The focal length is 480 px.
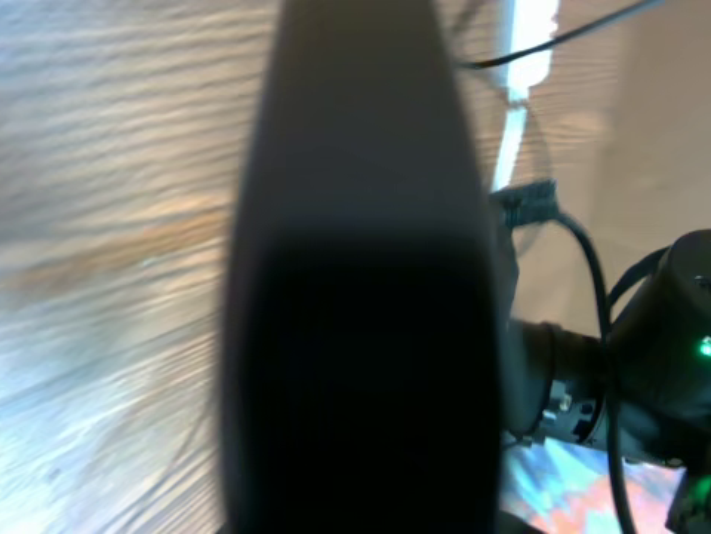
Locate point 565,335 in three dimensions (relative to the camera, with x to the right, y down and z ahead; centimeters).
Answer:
(10.7, 3.5, 25.1)

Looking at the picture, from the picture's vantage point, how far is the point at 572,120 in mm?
653

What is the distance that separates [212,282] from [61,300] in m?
0.081

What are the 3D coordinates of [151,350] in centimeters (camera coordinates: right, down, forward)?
(-11.0, 4.5, 25.5)

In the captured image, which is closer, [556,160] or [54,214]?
[54,214]

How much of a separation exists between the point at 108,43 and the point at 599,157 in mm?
794

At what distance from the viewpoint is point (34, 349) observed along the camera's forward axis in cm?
20.8

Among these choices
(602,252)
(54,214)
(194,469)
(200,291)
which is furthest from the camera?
(602,252)

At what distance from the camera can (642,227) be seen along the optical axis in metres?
0.828

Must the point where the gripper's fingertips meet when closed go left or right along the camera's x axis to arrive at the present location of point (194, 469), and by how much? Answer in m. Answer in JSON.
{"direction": "left", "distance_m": 0.018}

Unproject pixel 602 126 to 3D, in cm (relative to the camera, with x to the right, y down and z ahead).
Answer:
(38.6, -22.0, 77.0)

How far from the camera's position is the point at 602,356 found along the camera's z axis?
0.238m

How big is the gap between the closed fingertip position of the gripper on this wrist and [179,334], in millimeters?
196

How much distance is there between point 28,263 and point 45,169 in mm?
40

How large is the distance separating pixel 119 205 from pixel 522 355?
8.03 inches

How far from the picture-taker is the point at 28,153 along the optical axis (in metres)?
0.185

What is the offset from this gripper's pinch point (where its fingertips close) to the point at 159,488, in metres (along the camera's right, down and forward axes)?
(-0.020, -0.005, -0.034)

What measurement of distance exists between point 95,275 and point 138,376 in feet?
0.211

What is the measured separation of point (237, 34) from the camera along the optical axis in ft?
0.791

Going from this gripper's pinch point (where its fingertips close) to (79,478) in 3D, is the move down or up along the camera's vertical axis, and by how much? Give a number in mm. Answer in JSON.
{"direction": "down", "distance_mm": 77}

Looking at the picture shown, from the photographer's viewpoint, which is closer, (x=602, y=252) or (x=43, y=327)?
(x=43, y=327)

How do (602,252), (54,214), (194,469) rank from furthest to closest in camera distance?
(602,252), (54,214), (194,469)

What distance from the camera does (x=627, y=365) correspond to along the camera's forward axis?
0.724 feet

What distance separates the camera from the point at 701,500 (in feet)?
0.676

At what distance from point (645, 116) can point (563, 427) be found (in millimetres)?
722

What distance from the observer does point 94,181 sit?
0.680 ft

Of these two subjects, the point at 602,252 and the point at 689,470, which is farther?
the point at 602,252
